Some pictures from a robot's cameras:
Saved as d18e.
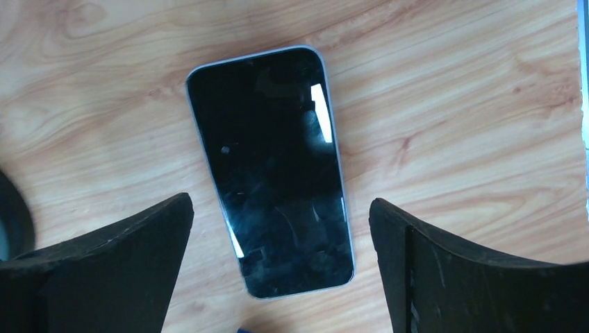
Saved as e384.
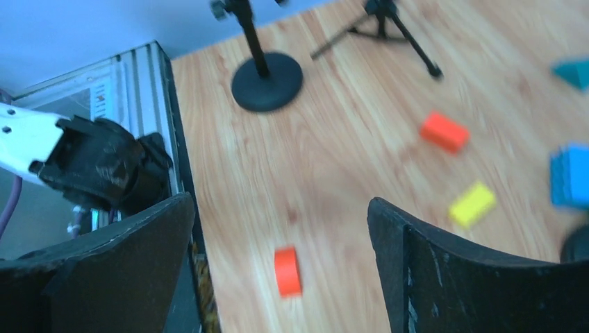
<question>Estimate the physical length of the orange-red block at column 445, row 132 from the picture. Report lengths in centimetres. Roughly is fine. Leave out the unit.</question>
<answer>5</answer>
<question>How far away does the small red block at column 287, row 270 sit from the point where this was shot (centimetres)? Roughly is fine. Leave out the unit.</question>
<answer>33</answer>
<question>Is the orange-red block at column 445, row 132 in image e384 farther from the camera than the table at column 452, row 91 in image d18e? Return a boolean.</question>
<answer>true</answer>
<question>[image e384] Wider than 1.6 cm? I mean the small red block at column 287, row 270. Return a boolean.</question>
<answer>true</answer>
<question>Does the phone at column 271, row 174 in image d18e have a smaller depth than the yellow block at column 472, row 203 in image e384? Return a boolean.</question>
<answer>true</answer>
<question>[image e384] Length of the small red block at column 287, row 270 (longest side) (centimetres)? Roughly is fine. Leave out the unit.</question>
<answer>5</answer>
